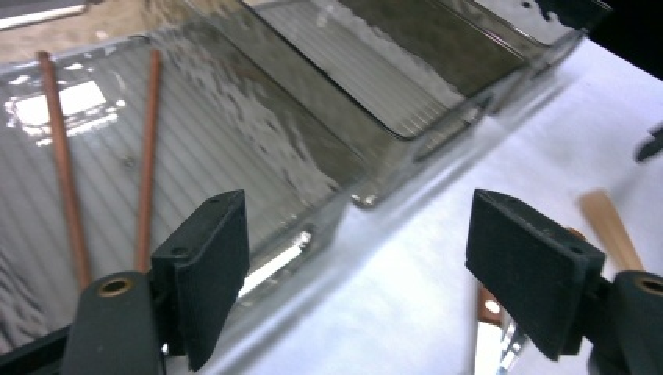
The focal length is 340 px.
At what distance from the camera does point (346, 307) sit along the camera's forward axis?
200 mm

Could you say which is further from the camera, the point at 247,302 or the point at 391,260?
the point at 391,260

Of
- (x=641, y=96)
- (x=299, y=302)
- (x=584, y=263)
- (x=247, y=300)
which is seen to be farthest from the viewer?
(x=641, y=96)

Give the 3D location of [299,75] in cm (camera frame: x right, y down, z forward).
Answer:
(-2.0, -7.2, 21.7)

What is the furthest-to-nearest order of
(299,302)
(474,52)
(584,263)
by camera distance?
(474,52)
(299,302)
(584,263)

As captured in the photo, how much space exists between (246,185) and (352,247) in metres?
0.083

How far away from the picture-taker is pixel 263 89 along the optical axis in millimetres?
200

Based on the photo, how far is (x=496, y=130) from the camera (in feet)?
1.044

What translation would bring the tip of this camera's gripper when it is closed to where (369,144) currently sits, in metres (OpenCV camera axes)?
(0.013, -0.033, 0.083)

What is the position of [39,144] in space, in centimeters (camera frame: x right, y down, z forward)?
(-19.1, -2.9, 22.1)

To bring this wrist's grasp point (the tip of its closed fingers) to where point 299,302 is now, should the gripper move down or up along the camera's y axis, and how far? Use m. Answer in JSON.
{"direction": "down", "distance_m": 0.059}

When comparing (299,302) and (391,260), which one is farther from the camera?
(391,260)

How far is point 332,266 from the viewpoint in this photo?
0.213 meters

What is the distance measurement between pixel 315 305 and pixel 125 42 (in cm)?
27.5

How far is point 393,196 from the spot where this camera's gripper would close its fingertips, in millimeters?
144

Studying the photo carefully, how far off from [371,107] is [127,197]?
0.202 m

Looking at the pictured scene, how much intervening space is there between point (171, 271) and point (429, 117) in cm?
28.4

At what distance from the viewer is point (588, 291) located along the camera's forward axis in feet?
0.219

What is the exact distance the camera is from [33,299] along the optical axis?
0.168 metres

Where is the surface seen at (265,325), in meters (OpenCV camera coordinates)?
(-0.036, 0.076, 0.186)

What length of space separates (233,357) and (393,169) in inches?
5.34

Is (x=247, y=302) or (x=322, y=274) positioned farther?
(x=322, y=274)

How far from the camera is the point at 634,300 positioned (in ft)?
0.192

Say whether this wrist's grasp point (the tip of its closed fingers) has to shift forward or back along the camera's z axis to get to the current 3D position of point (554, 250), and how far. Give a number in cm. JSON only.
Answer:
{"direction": "back", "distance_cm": 4.4}

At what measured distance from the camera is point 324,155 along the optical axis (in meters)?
0.185

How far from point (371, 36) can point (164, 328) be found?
0.349 metres

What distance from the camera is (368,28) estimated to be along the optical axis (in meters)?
0.351
